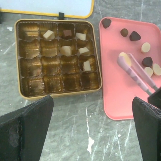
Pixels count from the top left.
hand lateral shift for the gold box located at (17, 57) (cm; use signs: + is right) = -16.5
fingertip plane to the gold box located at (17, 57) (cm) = 14.9
